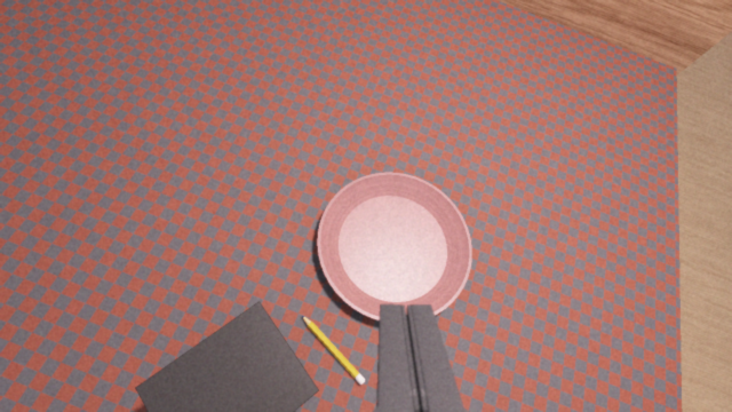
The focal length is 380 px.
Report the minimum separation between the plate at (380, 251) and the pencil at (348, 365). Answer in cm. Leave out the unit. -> 4.1
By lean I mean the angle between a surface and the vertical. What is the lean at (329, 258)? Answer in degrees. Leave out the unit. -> 53
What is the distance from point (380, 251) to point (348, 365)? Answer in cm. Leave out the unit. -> 13.4
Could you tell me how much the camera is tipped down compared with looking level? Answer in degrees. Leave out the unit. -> 65
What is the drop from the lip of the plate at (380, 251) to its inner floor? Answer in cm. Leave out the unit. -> 1.7
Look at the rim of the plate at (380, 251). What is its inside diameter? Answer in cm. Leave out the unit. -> 18.1
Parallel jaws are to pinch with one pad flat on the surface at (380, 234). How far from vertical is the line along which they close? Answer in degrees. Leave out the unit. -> 0
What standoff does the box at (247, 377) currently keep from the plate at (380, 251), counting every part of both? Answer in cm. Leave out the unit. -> 7.1
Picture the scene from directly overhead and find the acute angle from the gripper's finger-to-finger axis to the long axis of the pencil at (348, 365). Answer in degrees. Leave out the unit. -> 44
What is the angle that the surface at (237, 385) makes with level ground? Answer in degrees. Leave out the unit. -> 0
